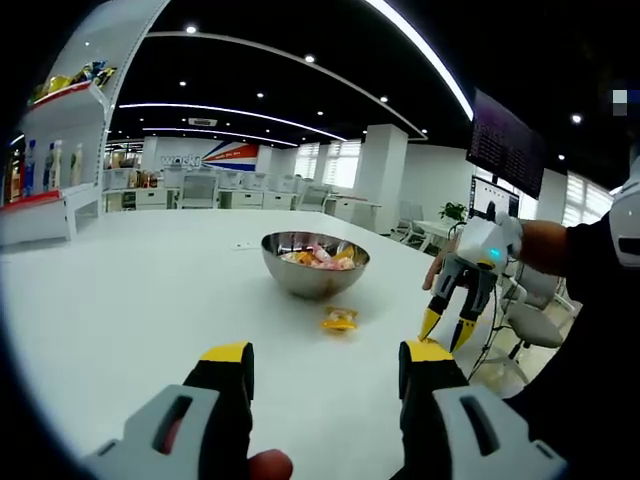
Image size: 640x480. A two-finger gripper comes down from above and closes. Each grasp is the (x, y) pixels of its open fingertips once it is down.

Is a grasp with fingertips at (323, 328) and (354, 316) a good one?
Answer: No

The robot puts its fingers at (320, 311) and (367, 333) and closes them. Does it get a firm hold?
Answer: Yes

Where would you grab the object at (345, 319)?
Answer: [[324, 314], [358, 328]]

